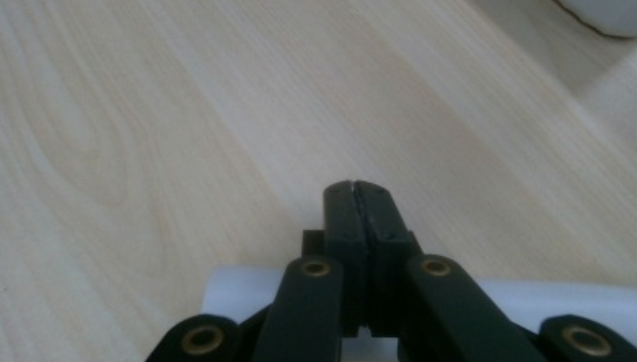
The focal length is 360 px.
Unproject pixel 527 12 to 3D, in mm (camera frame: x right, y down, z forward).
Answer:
(102, -82, 172)

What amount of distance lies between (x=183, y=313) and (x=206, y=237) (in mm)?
26

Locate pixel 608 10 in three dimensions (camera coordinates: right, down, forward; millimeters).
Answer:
(130, -76, 158)

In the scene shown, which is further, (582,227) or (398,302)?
(582,227)

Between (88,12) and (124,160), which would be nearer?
(124,160)

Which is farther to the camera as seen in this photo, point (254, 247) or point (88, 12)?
point (88, 12)

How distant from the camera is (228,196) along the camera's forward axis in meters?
0.132

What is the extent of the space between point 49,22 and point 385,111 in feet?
0.497

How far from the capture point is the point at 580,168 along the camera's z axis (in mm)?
144

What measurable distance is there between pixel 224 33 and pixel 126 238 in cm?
9.6

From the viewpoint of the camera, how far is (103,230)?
0.125 m

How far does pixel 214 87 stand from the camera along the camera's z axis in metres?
0.148

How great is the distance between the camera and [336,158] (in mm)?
139

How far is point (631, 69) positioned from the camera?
0.535 ft

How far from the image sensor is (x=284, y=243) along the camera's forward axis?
12.7 cm

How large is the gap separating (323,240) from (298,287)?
22 mm

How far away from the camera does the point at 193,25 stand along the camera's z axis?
0.159 m
